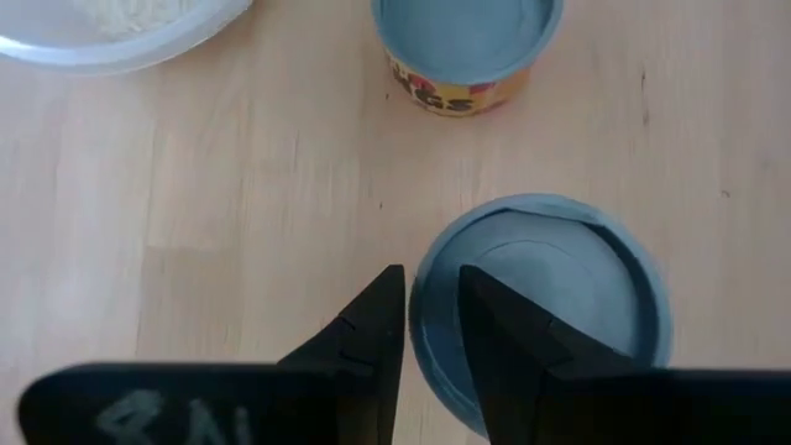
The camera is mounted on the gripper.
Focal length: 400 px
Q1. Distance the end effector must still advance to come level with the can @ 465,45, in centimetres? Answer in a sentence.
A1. Moving straight along its axis, the tool tip reaches the level of the can @ 465,45 after 5.9 centimetres.

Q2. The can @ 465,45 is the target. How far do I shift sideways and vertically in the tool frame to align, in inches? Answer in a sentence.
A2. The alignment correction needed for the can @ 465,45 in the gripper frame is 0.6 inches to the right and 2.5 inches up.

